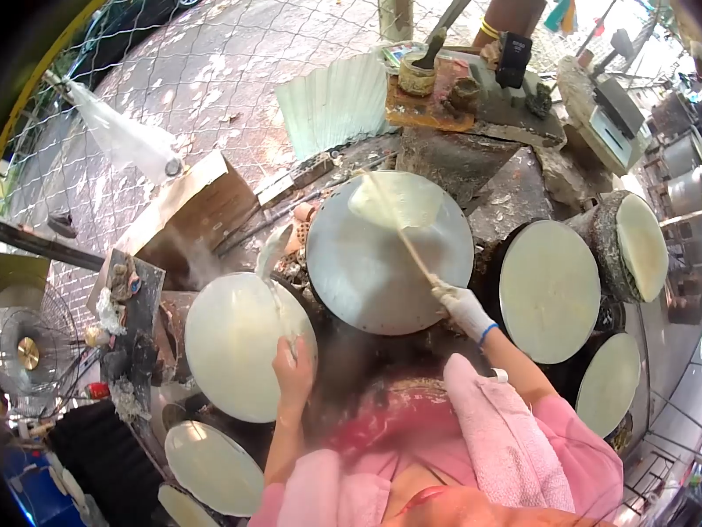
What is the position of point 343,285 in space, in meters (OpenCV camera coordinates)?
(-0.018, 0.050, 0.610)

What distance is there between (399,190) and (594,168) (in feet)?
5.108

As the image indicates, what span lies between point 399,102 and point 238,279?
565mm

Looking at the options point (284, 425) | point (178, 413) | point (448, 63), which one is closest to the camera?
point (284, 425)

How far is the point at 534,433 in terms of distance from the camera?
186 mm

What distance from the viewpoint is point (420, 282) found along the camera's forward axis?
629 mm

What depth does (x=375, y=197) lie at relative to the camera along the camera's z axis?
0.606 meters

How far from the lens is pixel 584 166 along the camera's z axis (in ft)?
3.865

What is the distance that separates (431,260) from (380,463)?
462 mm

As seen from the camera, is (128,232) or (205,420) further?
(128,232)

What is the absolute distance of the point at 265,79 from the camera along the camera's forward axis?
174.1cm

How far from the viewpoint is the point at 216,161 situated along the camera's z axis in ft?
3.312

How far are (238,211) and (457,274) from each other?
1253 millimetres

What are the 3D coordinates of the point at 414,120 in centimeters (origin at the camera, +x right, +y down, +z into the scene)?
(13.6, -32.4, 53.4)

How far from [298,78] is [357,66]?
7.72 inches

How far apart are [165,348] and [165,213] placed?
62.1 centimetres

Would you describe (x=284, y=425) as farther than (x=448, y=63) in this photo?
No

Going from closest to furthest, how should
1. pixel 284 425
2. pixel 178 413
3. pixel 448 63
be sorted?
pixel 284 425, pixel 448 63, pixel 178 413

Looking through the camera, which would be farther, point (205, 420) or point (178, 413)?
point (178, 413)

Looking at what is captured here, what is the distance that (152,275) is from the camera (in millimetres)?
657

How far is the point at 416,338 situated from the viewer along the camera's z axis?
4.241ft

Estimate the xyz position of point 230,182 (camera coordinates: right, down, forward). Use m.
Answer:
(-0.629, -0.426, 1.266)

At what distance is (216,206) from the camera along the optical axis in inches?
52.38
